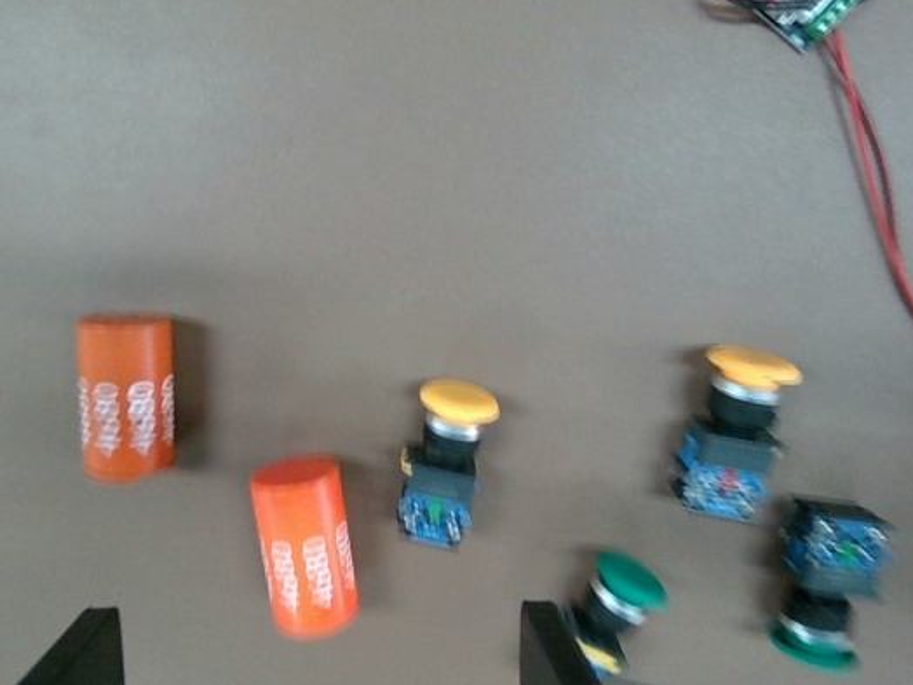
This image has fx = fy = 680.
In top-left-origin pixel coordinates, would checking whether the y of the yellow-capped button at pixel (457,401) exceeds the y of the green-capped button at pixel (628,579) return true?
No

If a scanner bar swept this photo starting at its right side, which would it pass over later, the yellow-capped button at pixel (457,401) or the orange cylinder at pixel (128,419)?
The orange cylinder

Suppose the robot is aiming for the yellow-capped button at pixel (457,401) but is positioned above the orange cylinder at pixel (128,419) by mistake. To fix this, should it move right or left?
Right

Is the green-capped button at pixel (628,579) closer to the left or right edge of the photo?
Right

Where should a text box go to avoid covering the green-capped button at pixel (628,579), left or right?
Left

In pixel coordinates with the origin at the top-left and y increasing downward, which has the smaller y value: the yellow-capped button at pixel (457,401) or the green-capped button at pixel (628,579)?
The yellow-capped button

